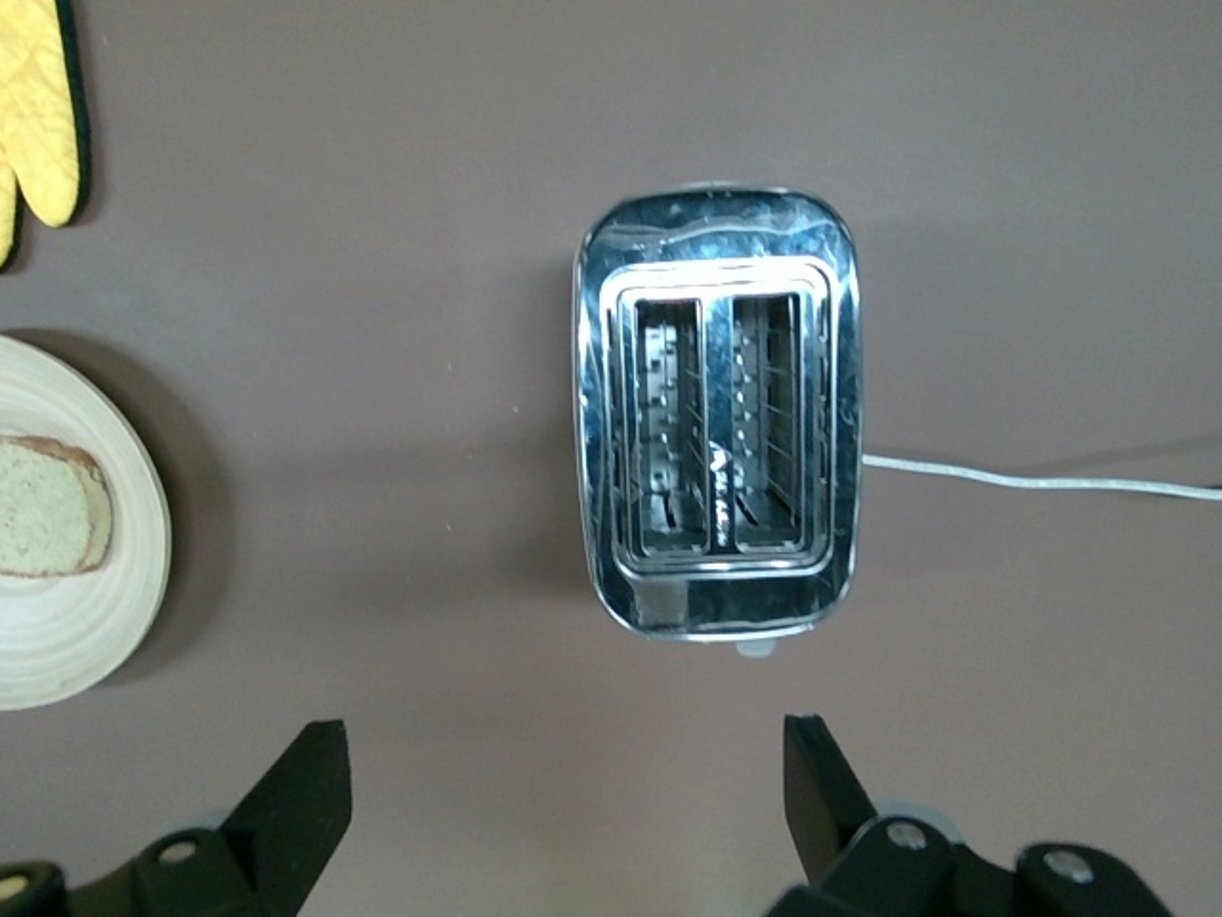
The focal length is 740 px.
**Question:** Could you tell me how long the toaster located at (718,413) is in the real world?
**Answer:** About 25.2 cm.

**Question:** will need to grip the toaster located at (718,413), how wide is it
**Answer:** About 15.3 cm.

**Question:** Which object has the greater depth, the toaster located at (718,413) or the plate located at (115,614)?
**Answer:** The plate.

